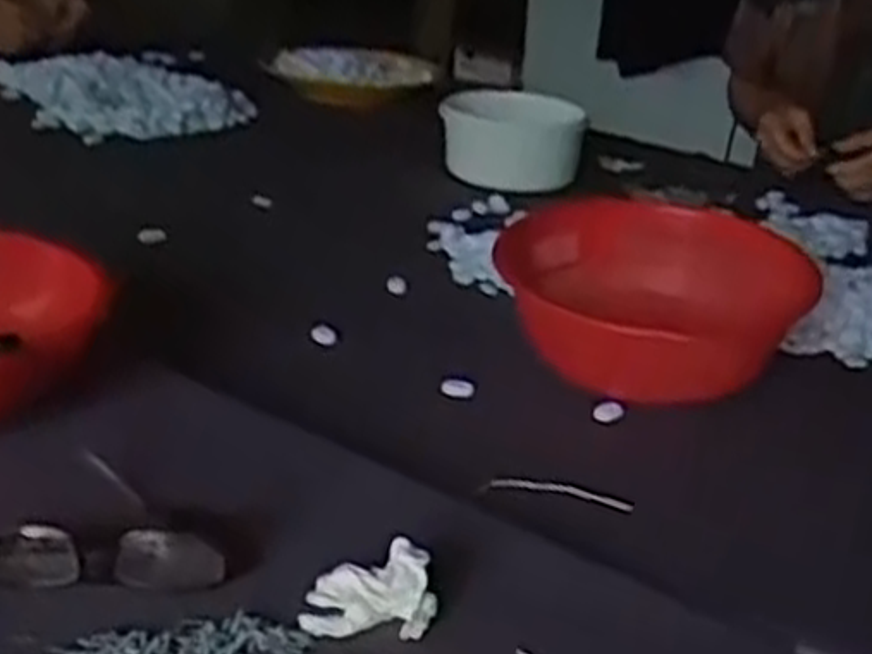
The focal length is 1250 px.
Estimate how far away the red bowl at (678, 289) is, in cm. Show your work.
Endpoints: (496, 270), (821, 272)
True span ≈ 24.1 cm
Span in pixels = sqrt((821 - 496)^2 + (272 - 270)^2) = 325 px
Depth = focal length * true span / span in pixels = 1250 * 24.1 / 325 = 92.7 cm
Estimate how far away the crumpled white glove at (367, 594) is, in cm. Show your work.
Endpoints: (304, 600), (438, 600)
True span ≈ 6.5 cm
Span in pixels = 438 - 304 = 134 px
Depth = focal length * true span / span in pixels = 1250 * 6.5 / 134 = 60.6 cm
